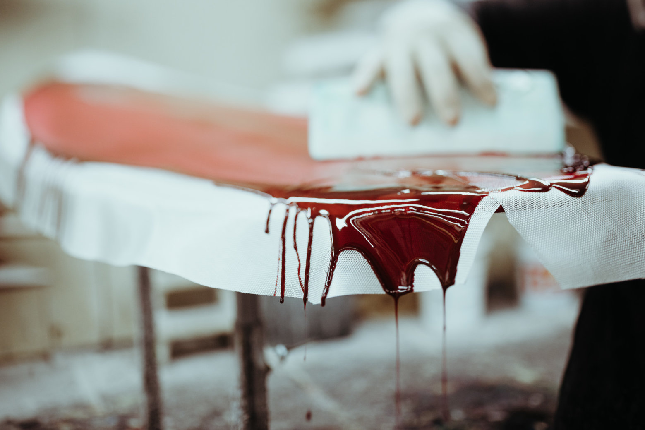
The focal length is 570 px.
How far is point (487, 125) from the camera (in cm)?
47.6
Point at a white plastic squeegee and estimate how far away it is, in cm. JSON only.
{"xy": [471, 135], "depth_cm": 47.2}
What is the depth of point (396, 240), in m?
0.317
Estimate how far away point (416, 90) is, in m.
0.480
